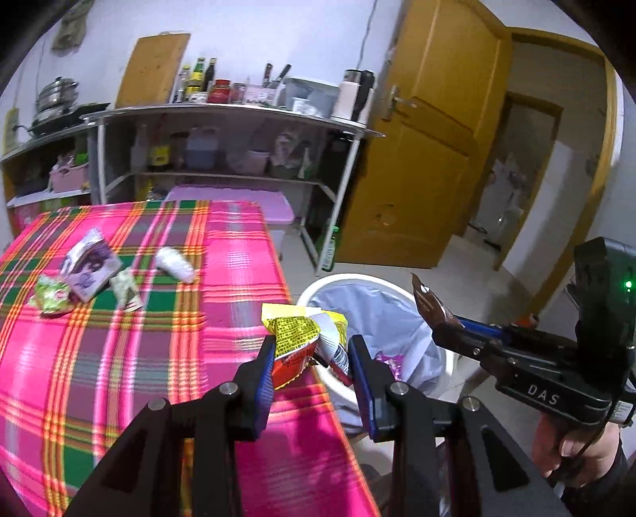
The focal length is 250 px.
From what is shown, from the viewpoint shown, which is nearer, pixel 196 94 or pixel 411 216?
pixel 196 94

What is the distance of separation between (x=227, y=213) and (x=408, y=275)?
1.28 metres

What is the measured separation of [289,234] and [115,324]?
4.359 feet

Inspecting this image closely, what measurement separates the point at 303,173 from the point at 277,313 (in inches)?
44.87

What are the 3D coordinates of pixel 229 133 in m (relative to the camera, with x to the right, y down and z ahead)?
(-0.440, -0.739, 1.040)

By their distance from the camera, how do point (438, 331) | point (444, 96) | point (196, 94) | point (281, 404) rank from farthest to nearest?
point (444, 96)
point (196, 94)
point (281, 404)
point (438, 331)

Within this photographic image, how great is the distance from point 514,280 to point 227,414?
282.9cm

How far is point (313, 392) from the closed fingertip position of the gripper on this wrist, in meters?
0.10

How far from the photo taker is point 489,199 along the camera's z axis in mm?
2473

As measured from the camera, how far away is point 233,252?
339mm

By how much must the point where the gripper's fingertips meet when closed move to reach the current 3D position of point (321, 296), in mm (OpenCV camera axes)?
(10, -6, 247)

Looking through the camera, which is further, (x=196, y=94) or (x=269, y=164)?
(x=269, y=164)

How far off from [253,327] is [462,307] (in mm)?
1477

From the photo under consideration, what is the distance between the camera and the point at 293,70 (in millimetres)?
917

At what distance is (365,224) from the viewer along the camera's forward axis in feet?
4.05

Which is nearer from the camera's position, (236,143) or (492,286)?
(236,143)

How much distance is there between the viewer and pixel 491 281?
181.6 cm

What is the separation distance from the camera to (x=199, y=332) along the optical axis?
0.716ft

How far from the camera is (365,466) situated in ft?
1.74

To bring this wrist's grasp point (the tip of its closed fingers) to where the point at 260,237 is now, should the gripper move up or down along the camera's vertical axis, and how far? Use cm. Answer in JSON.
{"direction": "up", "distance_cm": 10.2}

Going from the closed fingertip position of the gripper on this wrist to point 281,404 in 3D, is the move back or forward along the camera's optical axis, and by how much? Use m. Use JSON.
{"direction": "forward", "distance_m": 0.054}

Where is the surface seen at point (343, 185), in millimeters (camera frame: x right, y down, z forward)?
(114, -377, 945)

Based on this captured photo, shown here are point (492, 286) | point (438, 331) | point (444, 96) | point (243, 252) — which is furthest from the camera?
point (492, 286)

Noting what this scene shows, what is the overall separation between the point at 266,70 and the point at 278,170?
56.5cm

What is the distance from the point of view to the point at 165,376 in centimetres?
17.0

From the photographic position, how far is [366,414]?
0.07 meters

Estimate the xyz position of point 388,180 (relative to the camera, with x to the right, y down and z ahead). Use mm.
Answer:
(359, -481, 1107)
